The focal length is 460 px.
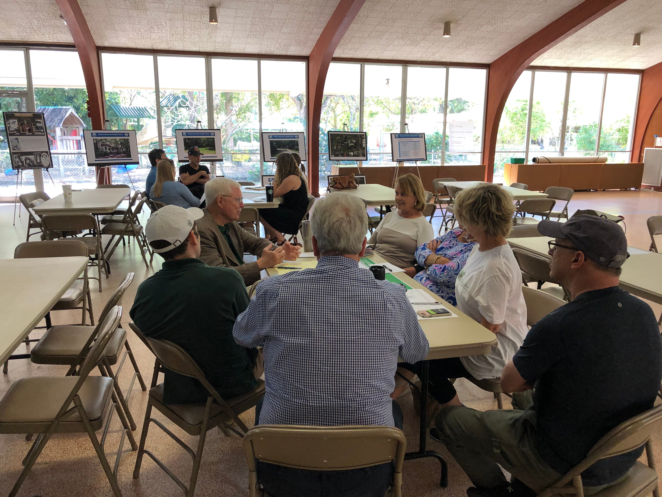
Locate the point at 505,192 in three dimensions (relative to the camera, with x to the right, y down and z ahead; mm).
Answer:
(815, -260, 2145)

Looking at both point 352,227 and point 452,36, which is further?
point 452,36

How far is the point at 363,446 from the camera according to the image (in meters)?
1.20

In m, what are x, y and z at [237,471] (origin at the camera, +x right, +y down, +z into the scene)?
(-0.43, 1.01, 2.10)

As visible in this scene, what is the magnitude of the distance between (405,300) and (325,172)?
10538 mm

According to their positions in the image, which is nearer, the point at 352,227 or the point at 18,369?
the point at 352,227

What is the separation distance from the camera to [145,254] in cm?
595

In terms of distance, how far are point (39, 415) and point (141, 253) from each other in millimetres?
4446

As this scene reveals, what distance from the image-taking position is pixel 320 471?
4.26 ft

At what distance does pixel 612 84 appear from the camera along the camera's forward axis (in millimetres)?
12820

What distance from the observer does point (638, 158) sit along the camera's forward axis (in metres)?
13.3

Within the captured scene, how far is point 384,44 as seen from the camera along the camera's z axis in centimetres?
1022

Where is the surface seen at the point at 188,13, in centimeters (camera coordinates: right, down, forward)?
(-259, -425, 834)

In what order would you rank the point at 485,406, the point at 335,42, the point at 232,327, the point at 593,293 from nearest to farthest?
the point at 593,293 → the point at 232,327 → the point at 485,406 → the point at 335,42

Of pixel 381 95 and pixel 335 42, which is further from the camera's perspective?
pixel 381 95

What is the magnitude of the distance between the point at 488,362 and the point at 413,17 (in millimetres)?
8702

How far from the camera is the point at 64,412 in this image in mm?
1740

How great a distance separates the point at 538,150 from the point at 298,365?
43.6 feet

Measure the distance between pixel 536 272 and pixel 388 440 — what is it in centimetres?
219

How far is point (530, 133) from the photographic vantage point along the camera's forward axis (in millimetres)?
12625

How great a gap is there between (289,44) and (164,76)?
286 cm

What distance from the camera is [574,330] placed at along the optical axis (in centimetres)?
130

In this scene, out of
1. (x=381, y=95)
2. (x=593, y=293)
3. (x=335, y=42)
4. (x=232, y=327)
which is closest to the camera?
(x=593, y=293)
